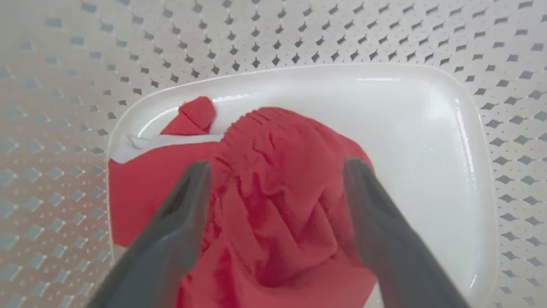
- Nearer to camera: the spot at pixel (238, 234), or the spot at pixel (259, 26)?
- The spot at pixel (238, 234)
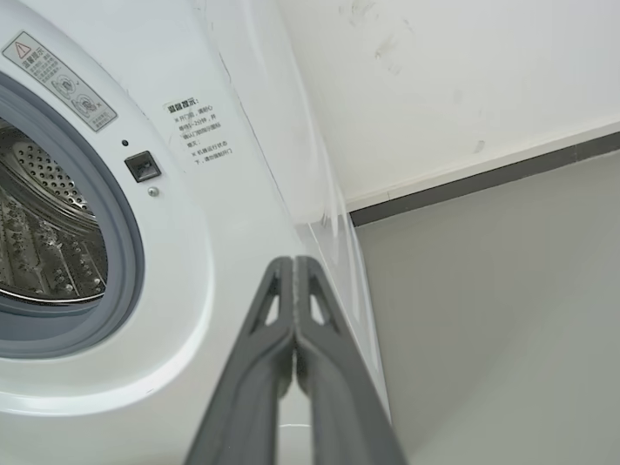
- Nearer to camera: the spot at pixel (415, 420), or the spot at pixel (386, 290)?
- The spot at pixel (415, 420)
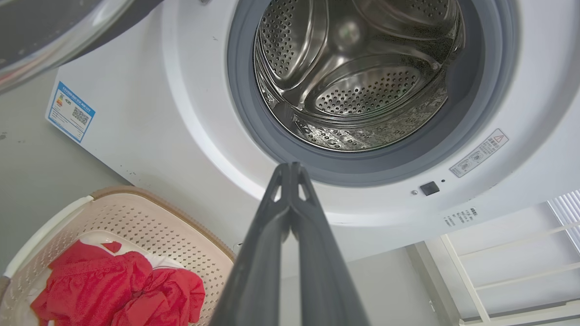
- Nearer to camera: the spot at pixel (49, 188), or the spot at pixel (59, 53)?
- The spot at pixel (59, 53)
